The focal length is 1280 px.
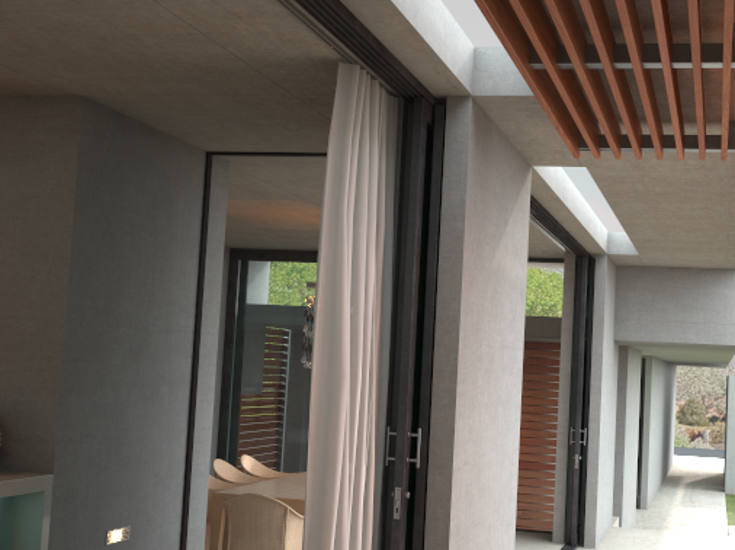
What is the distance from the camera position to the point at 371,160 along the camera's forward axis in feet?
20.0

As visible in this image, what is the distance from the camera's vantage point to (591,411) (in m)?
14.3

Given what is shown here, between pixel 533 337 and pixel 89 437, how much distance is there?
1003cm

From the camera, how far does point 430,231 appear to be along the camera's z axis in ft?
21.2

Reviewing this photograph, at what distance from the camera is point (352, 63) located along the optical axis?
582 cm

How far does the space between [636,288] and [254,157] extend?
315 inches

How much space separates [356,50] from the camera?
215 inches

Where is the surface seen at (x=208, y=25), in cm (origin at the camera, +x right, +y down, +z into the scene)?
(-67, -105, 537)

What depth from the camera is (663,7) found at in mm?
4164

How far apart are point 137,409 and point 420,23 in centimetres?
352

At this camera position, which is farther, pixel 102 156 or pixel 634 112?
pixel 102 156

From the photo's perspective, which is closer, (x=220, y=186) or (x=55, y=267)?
(x=55, y=267)

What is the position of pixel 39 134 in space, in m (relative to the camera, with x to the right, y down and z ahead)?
(-1.80, -0.77, 7.07)

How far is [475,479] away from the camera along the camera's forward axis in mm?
6935

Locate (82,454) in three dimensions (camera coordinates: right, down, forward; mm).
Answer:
(-1583, 999, 7182)

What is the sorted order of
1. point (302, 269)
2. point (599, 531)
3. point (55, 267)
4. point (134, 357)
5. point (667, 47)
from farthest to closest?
point (302, 269)
point (599, 531)
point (134, 357)
point (55, 267)
point (667, 47)

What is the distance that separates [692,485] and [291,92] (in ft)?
89.7

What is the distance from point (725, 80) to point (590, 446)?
970cm

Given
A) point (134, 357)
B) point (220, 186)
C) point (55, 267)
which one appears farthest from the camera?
point (220, 186)

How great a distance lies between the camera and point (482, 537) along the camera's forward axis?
7217 mm

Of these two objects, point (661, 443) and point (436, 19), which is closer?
point (436, 19)

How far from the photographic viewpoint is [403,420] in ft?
20.4

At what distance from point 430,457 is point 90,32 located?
8.50 ft
